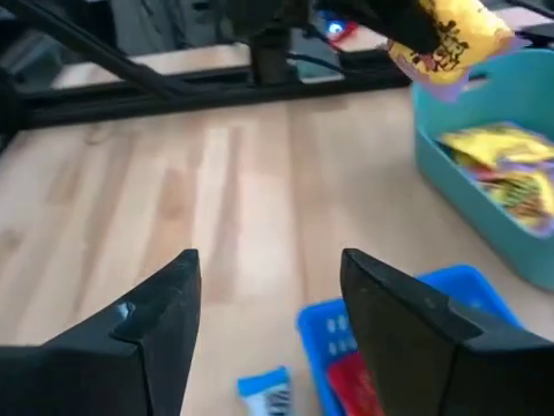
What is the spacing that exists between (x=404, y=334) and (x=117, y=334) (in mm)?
54

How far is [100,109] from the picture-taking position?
48.1 cm

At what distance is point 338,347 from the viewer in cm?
24.6

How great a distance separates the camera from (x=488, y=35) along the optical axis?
215mm

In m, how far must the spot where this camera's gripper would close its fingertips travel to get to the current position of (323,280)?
0.20

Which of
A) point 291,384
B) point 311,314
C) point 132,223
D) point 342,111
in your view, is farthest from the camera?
point 342,111

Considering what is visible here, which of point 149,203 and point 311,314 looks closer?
point 311,314

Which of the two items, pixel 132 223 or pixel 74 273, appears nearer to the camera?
pixel 74 273

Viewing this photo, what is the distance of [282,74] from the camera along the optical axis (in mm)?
466

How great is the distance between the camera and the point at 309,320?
22.0 cm

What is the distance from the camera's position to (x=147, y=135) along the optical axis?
1.504 ft

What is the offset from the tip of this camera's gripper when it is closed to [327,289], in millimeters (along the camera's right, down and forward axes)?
(37, 45, 187)

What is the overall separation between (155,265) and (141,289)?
0.26m

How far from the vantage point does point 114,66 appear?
0.44 metres

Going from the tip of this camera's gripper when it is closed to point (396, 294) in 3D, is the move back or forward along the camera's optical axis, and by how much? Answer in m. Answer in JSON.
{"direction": "back", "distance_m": 0.030}

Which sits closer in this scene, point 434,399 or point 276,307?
point 434,399

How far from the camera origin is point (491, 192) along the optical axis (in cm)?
32.4

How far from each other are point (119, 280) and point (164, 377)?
272 mm

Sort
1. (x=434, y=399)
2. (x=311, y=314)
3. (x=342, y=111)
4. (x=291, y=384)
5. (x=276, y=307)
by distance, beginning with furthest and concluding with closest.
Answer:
1. (x=342, y=111)
2. (x=276, y=307)
3. (x=291, y=384)
4. (x=311, y=314)
5. (x=434, y=399)

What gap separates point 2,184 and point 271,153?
322mm

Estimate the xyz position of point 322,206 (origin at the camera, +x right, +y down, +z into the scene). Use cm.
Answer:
(4.1, -0.2, 35.5)

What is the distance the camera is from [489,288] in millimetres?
226

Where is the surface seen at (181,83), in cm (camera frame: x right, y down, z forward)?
(-12.6, -16.3, 48.4)

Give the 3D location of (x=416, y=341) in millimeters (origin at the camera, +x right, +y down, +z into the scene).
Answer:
(26, 25, 74)

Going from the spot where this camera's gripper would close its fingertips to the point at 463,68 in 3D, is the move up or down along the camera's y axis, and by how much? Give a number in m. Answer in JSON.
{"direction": "up", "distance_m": 0.099}

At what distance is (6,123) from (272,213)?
0.40 m

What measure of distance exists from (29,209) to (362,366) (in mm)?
366
